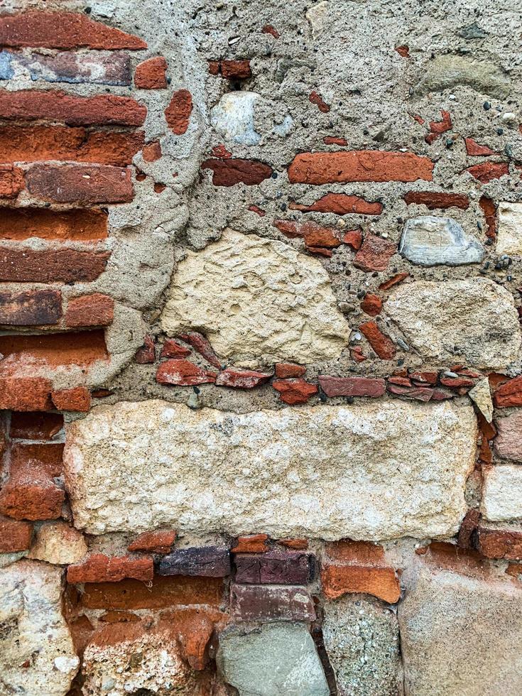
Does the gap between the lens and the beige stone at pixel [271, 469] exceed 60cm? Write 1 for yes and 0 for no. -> 1
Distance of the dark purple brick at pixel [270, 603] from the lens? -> approx. 104.8cm
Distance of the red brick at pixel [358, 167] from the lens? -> approx. 103.6cm
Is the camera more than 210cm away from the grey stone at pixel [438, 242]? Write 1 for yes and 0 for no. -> 0
